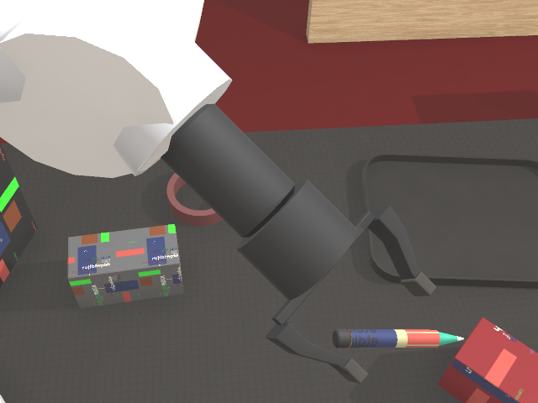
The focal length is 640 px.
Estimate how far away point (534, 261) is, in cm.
86.6
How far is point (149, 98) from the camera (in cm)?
33.9
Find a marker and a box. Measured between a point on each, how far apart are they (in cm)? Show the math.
Marker: pixel (391, 338), depth ≈ 40.2 cm
Box: pixel (124, 265), depth ≈ 75.8 cm
Gap across the image ≈ 24.6 cm
Depth gap = 75.8 - 40.2 = 35.6 cm
Straight-line distance = √(gap across the image² + depth gap²) = √(24.6² + 35.6²) = 43.3 cm
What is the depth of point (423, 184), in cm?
94.2
